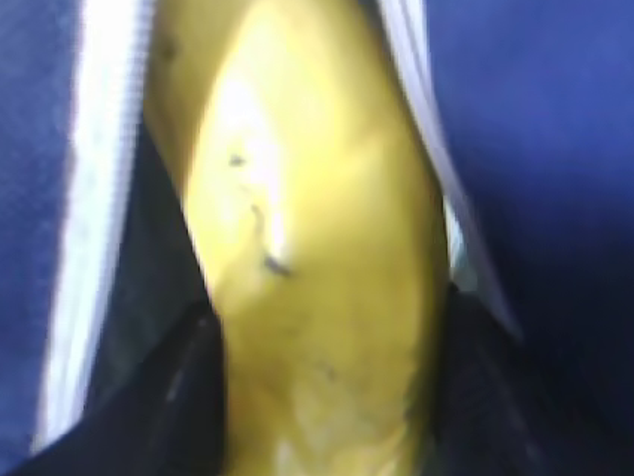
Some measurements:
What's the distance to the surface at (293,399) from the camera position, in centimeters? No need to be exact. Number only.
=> 10
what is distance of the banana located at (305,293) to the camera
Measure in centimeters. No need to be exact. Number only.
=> 9
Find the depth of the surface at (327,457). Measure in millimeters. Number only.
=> 102
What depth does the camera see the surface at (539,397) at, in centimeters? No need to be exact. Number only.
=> 9
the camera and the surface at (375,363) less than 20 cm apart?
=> Yep
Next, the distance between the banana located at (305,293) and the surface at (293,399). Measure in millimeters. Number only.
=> 15
